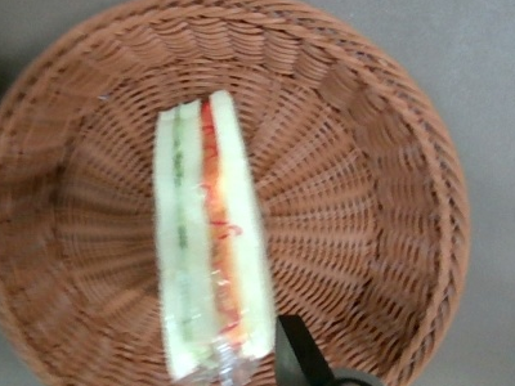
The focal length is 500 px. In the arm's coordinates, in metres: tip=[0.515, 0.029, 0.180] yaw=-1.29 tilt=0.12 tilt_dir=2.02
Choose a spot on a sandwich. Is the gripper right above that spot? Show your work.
Sandwich: at (210, 241)
Spot straight below the gripper: (190, 237)
Error right in the picture ≈ 0.010 m
Error up in the picture ≈ -0.002 m
Picture right, in the arm's axes = (cos(yaw), sin(yaw)) = (cos(-1.29), sin(-1.29)) = (0.277, -0.961)
Picture up, in the arm's axes = (-sin(yaw), cos(yaw)) = (0.961, 0.277)
Move = error right · picture right + error up · picture up = 0.010 · (0.277, -0.961) + (-0.002) · (0.961, 0.277) = (0.001, -0.010) m
New position = tip + move = (0.515, 0.029) + (0.001, -0.010) = (0.516, 0.019) m
Distance to move = √(0.001² + (-0.010)²) = 0.010 m
Lined up (within 0.02 m)? 0.010 < 0.02, so yes
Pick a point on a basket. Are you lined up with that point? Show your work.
Basket: at (359, 130)
Spot straight below the gripper: (190, 237)
Error right in the picture ≈ 0.094 m
Error up in the picture ≈ 0.045 m
Picture right, in the arm's axes = (cos(yaw), sin(yaw)) = (cos(-1.29), sin(-1.29)) = (0.277, -0.961)
Picture up, in the arm's axes = (-sin(yaw), cos(yaw)) = (0.961, 0.277)
Move = error right · picture right + error up · picture up = 0.094 · (0.277, -0.961) + 0.045 · (0.961, 0.277) = (0.069, -0.078) m
New position = tip + move = (0.515, 0.029) + (0.069, -0.078) = (0.584, -0.049) m
Distance to move = √(0.069² + (-0.078)²) = 0.104 m
Lined up (within 0.02 m)? 0.104 ≥ 0.02, so no
